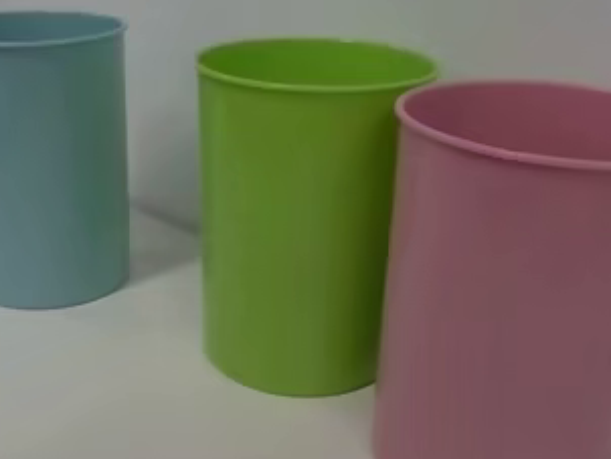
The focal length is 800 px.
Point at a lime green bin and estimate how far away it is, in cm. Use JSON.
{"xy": [298, 166], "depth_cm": 48.6}
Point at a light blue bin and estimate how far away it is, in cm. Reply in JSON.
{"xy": [33, 134], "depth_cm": 60.9}
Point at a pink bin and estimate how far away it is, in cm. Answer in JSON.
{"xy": [531, 273], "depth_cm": 37.7}
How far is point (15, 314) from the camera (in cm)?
67.9
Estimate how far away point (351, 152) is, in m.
0.48
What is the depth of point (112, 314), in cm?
68.1
